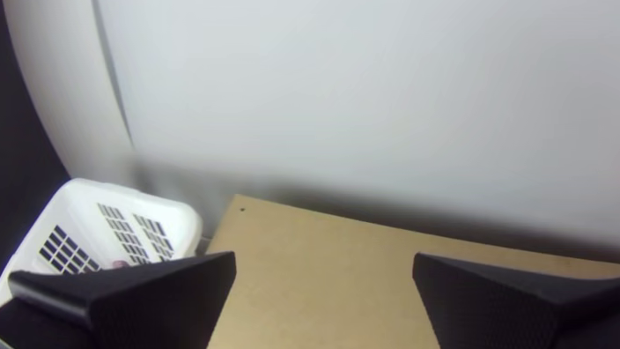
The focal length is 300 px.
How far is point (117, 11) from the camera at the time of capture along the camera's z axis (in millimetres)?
448

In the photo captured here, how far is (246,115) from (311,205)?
24.0cm

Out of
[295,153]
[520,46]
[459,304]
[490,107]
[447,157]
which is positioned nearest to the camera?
[459,304]

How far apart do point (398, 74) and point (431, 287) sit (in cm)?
38.2

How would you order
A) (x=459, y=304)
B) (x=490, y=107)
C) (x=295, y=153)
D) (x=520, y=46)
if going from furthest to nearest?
(x=295, y=153)
(x=490, y=107)
(x=520, y=46)
(x=459, y=304)

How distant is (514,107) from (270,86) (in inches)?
15.54

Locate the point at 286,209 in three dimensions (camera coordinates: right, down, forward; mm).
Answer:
(-37, 55, 478)

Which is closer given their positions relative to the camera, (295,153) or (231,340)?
(231,340)

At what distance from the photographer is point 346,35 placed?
39.7 centimetres

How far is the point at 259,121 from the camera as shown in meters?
0.544

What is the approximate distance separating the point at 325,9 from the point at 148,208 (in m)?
0.410

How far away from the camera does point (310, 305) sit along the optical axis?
1.195ft

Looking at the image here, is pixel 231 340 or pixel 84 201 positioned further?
pixel 84 201

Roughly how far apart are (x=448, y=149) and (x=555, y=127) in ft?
0.649

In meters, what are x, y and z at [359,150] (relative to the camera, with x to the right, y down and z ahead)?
(0.086, -0.042, 0.524)

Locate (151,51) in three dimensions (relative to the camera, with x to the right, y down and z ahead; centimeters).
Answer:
(-30.7, -23.8, 49.7)

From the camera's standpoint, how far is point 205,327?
0.082 m

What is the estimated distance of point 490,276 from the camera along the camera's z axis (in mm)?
62

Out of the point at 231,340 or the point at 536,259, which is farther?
the point at 536,259

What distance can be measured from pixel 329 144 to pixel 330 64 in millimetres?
151

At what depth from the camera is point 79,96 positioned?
649 mm

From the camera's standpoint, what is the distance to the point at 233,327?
337 millimetres

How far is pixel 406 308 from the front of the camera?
1.183ft
